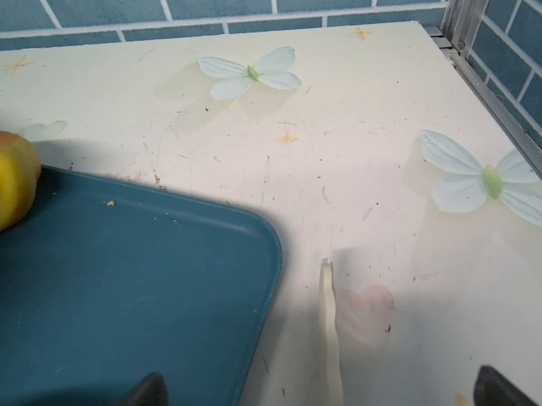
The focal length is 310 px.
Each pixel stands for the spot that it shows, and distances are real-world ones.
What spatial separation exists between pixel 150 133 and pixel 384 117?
0.198 m

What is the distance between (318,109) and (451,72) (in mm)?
149

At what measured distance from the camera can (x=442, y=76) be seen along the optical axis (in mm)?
292

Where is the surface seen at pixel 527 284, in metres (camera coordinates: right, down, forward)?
(0.151, 0.045, 0.162)

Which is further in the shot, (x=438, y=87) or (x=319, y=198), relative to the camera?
(x=438, y=87)

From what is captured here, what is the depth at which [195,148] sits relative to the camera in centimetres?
25.6

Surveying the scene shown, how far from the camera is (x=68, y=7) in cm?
38.5

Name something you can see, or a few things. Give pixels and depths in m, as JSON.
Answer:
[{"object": "cream strip", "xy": [330, 339], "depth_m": 0.158}]

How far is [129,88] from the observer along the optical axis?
0.321 meters

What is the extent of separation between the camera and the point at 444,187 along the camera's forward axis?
21.0 centimetres

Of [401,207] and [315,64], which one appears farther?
[315,64]

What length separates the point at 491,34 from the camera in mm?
343

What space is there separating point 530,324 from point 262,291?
0.485 feet

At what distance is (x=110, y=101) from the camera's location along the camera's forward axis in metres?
0.310

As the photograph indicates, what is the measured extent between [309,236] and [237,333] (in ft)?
0.227

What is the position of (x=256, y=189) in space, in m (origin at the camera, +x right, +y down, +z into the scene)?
(-0.009, -0.009, 0.226)

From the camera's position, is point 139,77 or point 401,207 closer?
point 401,207

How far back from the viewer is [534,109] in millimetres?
287
